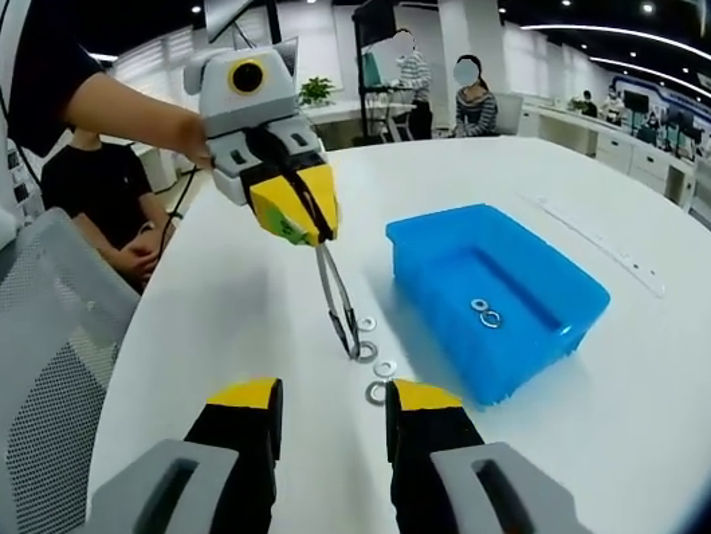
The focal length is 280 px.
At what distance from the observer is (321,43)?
3279 millimetres

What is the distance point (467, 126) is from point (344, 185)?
1.66 meters

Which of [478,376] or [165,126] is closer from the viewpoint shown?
[478,376]

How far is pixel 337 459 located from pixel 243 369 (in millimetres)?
99

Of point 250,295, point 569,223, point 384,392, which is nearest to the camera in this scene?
point 384,392

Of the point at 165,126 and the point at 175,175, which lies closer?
the point at 165,126

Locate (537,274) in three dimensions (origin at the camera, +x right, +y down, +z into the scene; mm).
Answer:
(161, 8, 213)

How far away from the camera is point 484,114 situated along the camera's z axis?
5.238 feet

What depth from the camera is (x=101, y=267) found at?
0.22 metres

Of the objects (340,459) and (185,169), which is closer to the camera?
(340,459)

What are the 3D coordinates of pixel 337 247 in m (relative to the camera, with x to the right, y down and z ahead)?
(-0.021, -0.022, 0.322)

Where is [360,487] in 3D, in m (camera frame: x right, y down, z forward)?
(0.005, 0.121, 0.121)

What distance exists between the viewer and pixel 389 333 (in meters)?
0.21

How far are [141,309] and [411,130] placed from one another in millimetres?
2429

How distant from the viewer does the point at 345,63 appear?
3.54 meters

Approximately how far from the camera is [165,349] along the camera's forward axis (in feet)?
0.67

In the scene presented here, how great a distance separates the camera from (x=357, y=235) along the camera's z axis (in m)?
0.34

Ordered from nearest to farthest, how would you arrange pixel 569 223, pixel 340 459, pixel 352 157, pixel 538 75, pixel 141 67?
pixel 340 459
pixel 569 223
pixel 352 157
pixel 141 67
pixel 538 75

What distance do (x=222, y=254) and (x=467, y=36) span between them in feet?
13.92

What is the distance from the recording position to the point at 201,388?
176 mm

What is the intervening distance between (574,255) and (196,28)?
16.431 ft

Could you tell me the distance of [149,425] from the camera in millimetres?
142

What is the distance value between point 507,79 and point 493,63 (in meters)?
0.38
